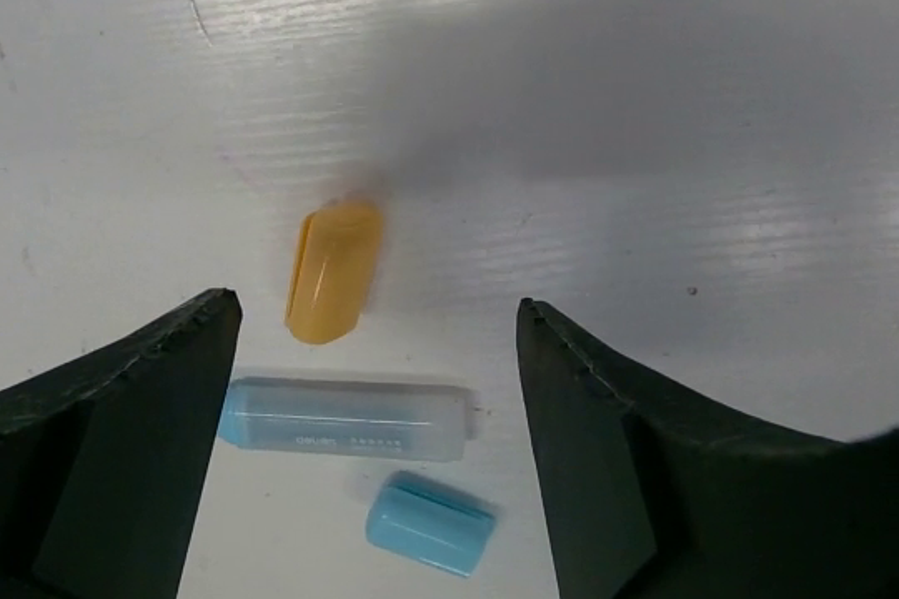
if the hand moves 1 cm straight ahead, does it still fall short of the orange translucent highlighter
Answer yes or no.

Yes.

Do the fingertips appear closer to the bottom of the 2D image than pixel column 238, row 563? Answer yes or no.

No.

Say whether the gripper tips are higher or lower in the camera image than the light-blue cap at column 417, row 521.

Higher.

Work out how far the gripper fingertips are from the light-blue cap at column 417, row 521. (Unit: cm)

11.0

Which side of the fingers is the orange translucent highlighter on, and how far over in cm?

1.2 to the left

